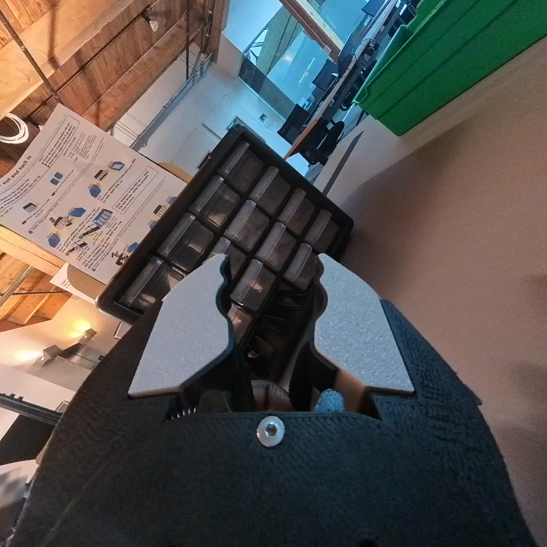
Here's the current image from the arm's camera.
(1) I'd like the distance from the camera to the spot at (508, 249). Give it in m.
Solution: 0.150 m
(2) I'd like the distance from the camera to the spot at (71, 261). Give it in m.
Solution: 0.471 m
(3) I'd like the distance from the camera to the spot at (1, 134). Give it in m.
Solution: 2.344 m
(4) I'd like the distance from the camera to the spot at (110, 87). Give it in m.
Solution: 3.592 m
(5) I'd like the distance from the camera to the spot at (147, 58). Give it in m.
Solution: 3.809 m
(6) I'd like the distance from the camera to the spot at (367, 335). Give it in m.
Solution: 0.076 m
